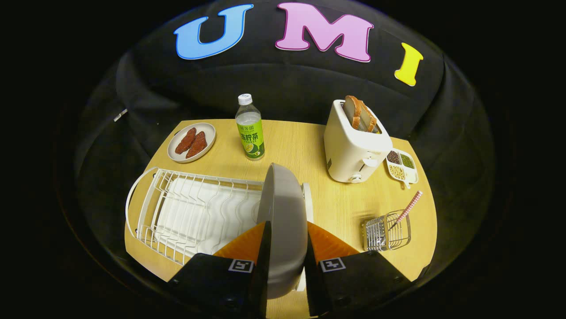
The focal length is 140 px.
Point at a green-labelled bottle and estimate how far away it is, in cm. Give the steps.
Position in the image: (250, 128)
Edges: (237, 130), (262, 124)
Span in the image = √((262 − 237)² + (130 − 124)²) = 26 px
True span ≈ 5.9 cm
Depth = focal length × true span / span in the image = 140 × 5.9 / 26 = 31.8 cm
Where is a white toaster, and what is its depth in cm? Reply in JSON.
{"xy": [353, 146], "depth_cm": 26.6}
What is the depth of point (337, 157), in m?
0.328
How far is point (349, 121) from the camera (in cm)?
30.7
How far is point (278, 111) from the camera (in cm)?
56.9
